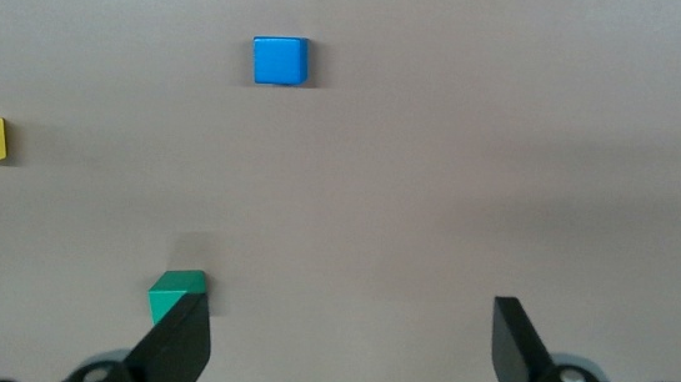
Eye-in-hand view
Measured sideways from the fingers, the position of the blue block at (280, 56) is 10.0 centimetres to the left.
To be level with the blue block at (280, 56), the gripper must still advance 36.4 centimetres.
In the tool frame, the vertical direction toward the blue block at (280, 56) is up.
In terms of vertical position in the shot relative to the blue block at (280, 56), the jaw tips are further down.
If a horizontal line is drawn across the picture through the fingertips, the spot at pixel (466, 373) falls below it.
